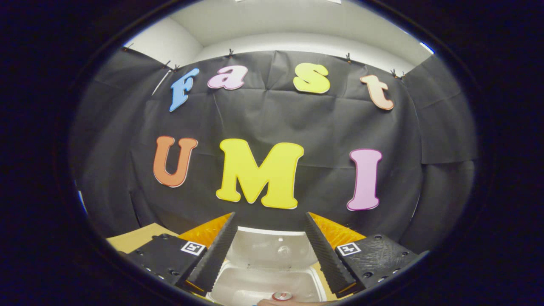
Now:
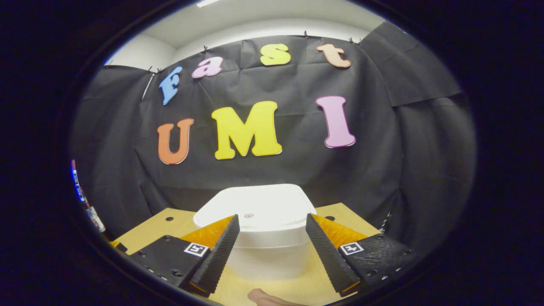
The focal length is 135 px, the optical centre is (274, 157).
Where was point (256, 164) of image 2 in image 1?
[264, 214]
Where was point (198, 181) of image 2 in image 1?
[193, 214]
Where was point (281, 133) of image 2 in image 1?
[300, 187]
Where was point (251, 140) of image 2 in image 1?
[263, 188]
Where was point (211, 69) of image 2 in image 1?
[231, 81]
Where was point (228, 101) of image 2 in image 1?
[243, 131]
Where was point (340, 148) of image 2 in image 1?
[360, 211]
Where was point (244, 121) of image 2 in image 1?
[258, 164]
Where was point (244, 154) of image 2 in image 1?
[251, 201]
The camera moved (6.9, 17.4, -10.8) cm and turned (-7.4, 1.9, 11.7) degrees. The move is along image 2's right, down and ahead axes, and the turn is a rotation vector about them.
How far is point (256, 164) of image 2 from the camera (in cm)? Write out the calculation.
Match in image 1: (264, 214)
Lens distortion: too large to triangulate
Depth ≈ 66.3 cm
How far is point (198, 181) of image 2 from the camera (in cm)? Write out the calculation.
Match in image 1: (193, 214)
Lens distortion: too large to triangulate
Depth ≈ 66.1 cm
